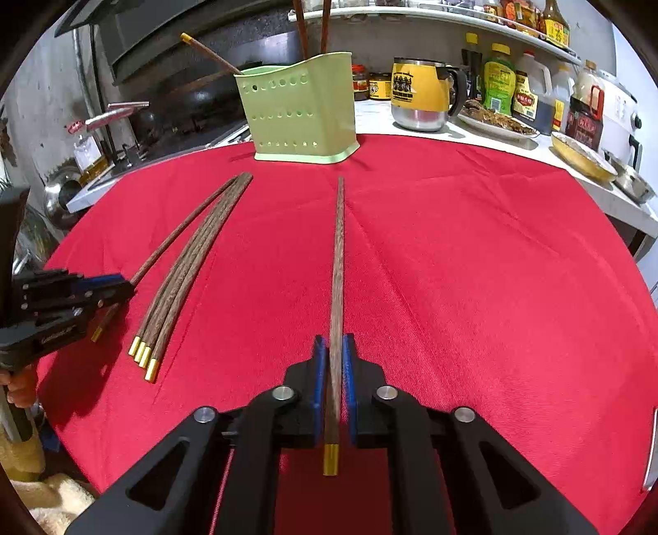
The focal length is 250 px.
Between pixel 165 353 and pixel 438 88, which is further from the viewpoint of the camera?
pixel 438 88

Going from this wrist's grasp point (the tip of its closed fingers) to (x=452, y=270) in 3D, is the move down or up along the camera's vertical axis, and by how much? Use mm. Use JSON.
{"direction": "up", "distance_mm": 44}

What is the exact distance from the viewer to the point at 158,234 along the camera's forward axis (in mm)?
234

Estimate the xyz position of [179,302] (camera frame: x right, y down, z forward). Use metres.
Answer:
(-0.112, 0.016, 0.161)

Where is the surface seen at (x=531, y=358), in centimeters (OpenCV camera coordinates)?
(11.7, 4.5, 11.0)

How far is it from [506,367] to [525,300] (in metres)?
0.06

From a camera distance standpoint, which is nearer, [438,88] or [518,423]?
[518,423]

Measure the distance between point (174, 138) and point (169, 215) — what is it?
57.0cm

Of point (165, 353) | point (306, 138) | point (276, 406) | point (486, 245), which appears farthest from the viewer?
point (306, 138)

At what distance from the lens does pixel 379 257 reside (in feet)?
0.57

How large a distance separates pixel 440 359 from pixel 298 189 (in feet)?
0.68

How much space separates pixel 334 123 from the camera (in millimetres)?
251

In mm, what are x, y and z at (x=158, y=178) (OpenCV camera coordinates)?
(-324, -192, 364)

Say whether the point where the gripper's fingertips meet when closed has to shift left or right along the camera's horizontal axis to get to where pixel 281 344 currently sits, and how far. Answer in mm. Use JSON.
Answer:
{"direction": "left", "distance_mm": 29}

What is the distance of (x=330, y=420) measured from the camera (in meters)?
0.10

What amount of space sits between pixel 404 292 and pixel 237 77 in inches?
12.43

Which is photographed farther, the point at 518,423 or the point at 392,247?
the point at 392,247

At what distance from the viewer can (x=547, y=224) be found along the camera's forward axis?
0.18 metres

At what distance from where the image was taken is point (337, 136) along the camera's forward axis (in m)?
0.27

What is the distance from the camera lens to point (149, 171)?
0.42 meters

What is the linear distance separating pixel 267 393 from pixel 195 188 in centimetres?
31.7

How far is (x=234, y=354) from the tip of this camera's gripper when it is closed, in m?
0.06

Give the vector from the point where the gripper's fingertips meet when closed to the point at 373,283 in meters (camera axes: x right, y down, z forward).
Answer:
(0.025, -0.035, 0.030)

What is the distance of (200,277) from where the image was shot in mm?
180

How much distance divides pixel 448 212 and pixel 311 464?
20.9 centimetres

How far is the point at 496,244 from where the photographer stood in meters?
0.17

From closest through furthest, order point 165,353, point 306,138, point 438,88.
point 165,353 → point 306,138 → point 438,88
